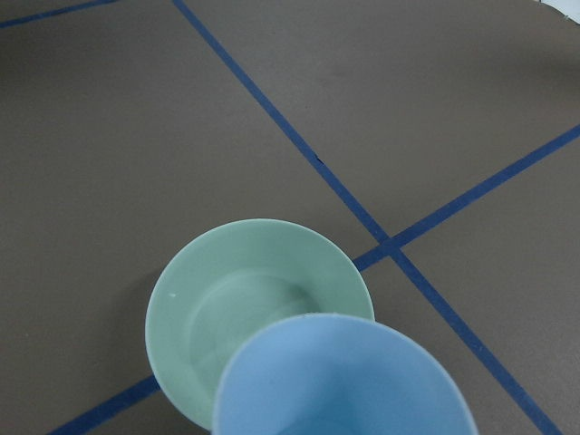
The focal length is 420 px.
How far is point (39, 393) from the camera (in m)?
0.233
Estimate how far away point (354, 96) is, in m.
0.399
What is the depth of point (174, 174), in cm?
32.9
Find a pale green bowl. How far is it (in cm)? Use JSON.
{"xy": [250, 274], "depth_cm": 27.4}
